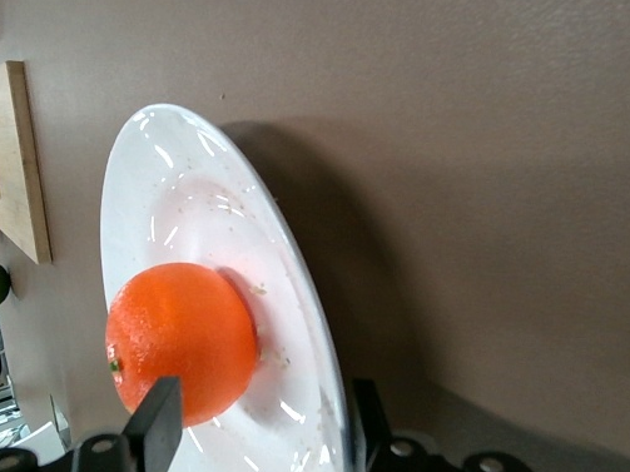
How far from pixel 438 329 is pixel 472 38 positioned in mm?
88

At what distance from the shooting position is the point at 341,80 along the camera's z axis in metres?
0.170

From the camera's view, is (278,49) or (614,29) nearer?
(614,29)

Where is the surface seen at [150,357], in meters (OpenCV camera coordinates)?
(-0.065, 0.048, 0.192)

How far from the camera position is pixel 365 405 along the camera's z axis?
0.455 feet

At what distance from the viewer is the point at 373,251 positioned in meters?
0.173

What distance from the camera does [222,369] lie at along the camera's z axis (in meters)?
0.201

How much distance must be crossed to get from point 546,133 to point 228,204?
0.440 feet

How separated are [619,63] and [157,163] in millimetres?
184

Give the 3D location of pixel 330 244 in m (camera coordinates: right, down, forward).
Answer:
(0.006, 0.003, 0.189)

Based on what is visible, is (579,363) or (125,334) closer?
(579,363)

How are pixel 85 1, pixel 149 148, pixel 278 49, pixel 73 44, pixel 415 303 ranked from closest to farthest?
pixel 415 303 → pixel 278 49 → pixel 149 148 → pixel 85 1 → pixel 73 44

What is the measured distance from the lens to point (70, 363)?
1.992 ft

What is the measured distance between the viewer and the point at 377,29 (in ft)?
0.507

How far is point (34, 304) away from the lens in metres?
0.755

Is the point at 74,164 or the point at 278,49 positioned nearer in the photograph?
the point at 278,49

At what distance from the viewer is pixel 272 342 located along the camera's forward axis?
21.2cm

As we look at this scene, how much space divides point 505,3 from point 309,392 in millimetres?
150

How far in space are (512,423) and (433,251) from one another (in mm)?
55

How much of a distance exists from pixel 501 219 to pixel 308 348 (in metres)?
0.091

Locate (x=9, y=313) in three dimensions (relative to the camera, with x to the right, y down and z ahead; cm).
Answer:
(-66.3, 16.8, 102.4)

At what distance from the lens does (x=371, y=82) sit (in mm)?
161

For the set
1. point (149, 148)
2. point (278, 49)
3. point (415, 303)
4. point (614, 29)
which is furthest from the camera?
point (149, 148)
